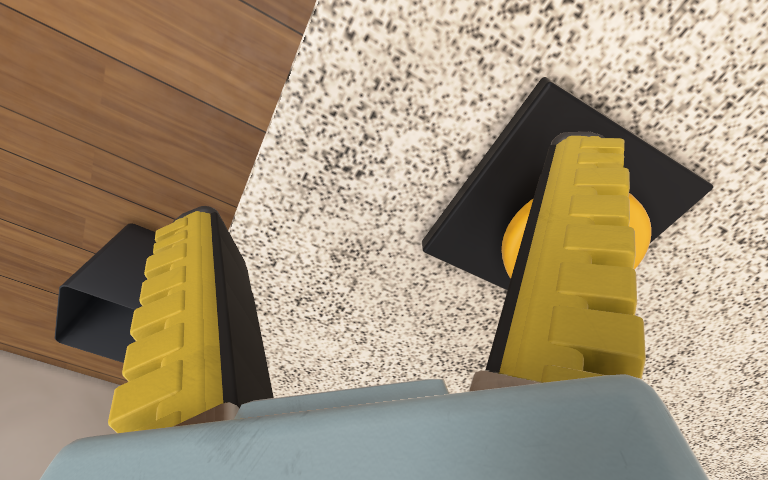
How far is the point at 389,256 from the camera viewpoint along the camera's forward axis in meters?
0.256

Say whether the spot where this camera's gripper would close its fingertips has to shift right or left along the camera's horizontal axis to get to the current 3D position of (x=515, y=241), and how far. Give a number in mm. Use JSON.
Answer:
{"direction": "right", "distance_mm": 64}

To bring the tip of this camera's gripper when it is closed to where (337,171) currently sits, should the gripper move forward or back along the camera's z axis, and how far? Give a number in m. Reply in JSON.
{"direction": "forward", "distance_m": 0.083}

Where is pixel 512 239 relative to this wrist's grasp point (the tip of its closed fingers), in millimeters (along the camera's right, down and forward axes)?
(63, 10, 61)

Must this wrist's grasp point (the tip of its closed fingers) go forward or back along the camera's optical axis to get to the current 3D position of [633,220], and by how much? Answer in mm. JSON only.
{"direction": "forward", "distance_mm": 52}

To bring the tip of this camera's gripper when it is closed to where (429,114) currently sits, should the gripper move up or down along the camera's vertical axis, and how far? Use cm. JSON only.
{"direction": "up", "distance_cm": 5.1}

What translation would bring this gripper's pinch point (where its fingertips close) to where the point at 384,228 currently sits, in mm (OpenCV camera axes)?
(1, 4, 104)

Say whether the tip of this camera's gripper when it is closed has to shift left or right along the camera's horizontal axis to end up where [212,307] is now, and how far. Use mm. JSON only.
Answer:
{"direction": "left", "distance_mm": 39}

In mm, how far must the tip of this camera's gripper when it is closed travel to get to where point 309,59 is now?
95

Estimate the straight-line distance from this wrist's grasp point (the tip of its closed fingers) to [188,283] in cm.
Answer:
6.4

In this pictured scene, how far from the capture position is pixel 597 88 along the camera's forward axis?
0.195 meters

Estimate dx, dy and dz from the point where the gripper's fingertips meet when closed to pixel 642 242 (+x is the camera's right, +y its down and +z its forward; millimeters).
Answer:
(125, 12, 59)

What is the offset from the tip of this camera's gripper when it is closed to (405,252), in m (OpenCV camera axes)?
(0.014, 0.018, 0.114)

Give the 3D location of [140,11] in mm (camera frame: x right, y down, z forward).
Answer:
(-580, -544, 986)

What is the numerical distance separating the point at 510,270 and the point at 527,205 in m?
0.035

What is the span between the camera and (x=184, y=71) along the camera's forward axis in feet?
3.489

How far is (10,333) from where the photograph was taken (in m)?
1.677

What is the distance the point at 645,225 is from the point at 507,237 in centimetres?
6.2

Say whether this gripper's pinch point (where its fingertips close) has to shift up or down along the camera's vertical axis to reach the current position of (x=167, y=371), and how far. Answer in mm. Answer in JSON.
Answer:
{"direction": "down", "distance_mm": 36}
